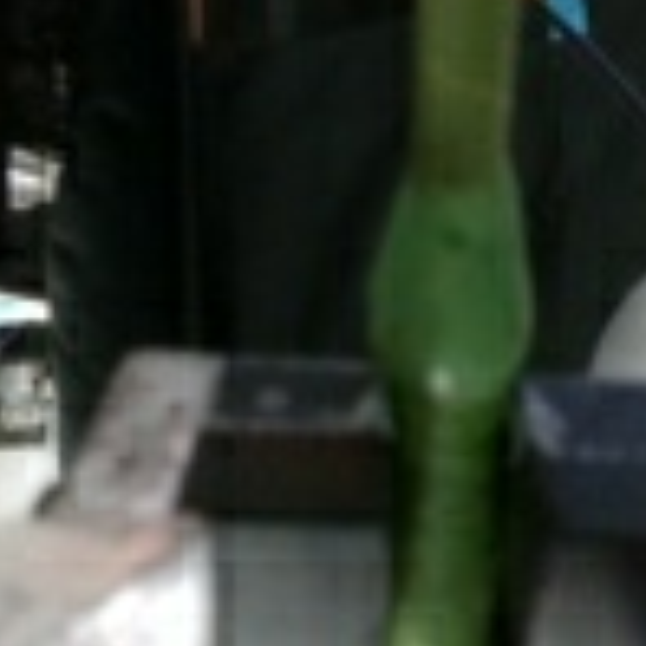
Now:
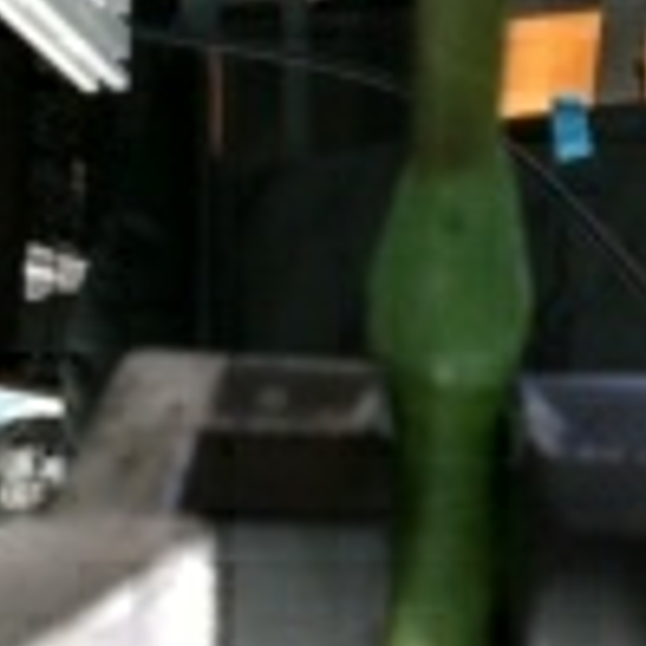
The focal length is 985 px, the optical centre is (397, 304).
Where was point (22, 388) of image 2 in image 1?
[9, 290]
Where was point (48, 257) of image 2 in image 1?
[32, 163]
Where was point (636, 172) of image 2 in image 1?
[633, 50]
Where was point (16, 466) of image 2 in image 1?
[15, 387]
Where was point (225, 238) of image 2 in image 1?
[209, 127]
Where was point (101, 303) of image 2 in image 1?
[82, 193]
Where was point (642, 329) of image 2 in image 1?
[638, 213]
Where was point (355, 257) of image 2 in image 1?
[344, 145]
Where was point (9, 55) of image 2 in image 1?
out of view
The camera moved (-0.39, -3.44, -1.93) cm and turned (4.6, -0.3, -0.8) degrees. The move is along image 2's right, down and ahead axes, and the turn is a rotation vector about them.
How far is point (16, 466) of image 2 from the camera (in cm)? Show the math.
Match in image 1: (15, 387)
Lens distortion: small
Without the rotation = (15, 387) rotated by (-4.6, 0.3, 0.8) degrees = (16, 462)
Parallax in y = 462 - 466 = -4 px, too small to triangulate
Depth: about 412.5 cm
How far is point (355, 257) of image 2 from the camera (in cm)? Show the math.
Match in image 1: (344, 145)
Lens distortion: small
Without the rotation = (344, 145) rotated by (-4.6, 0.3, 0.8) degrees = (351, 225)
Parallax in y = 225 - 257 = -32 px
Pixels from centre = 225 - 304 = -79 px
Depth = (focal length * move down - pixels from centre * move ahead) / parallax = (985 * (-3.44) - (-79) * (-1.93)) / (-32) = (-3388.4 - 152.47) / (-32) = -3540.87 / (-32) = 110.7 cm
